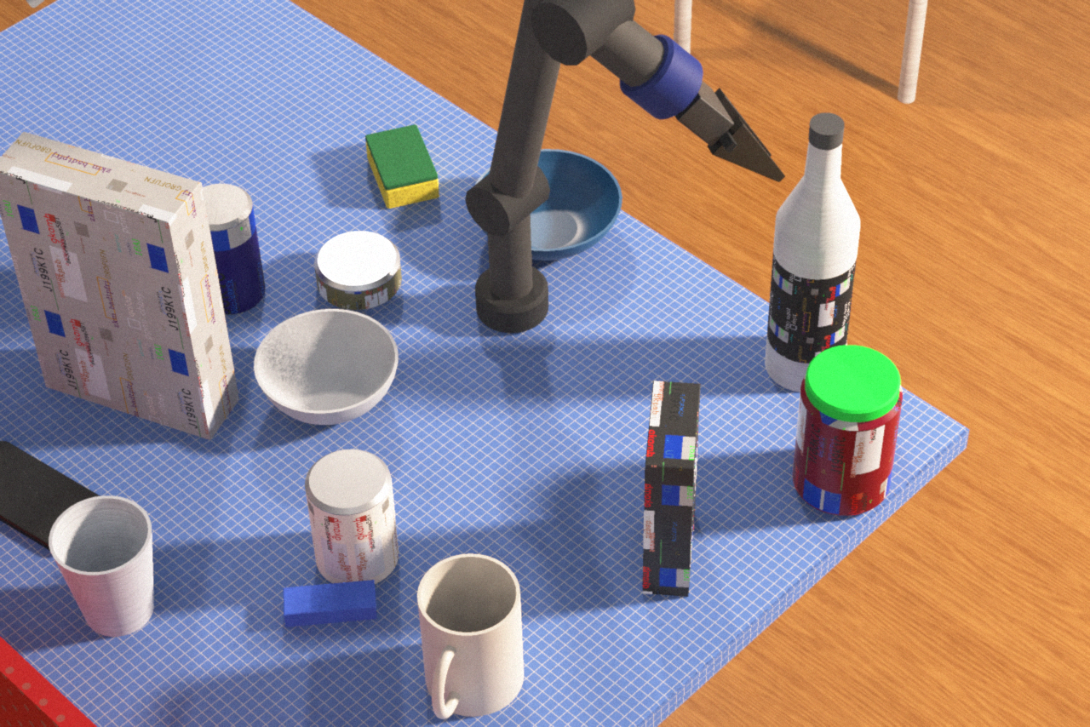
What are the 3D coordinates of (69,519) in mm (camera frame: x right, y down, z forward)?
(-406, 134, 1917)

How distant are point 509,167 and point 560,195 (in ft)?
0.92

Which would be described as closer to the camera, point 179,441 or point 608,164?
point 179,441

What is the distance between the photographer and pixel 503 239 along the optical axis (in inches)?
83.38

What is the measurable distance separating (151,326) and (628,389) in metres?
0.45

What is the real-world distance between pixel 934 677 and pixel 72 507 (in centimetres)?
133.3

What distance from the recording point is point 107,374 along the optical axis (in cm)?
209.7

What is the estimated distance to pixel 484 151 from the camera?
237.9 centimetres

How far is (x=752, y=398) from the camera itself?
83.73 inches

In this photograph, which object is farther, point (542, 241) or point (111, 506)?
point (542, 241)

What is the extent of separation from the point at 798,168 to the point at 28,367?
1.66 meters

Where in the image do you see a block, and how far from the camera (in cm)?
(329, 603), 194.6 cm

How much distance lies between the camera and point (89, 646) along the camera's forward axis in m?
1.94

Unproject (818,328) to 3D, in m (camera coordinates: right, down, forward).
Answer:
(0.252, -0.033, 2.068)

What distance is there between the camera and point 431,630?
1818mm

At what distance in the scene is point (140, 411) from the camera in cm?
211.7

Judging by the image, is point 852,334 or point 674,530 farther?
point 852,334

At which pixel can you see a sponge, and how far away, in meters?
(402, 166), 2.316 meters

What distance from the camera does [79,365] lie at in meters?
2.10
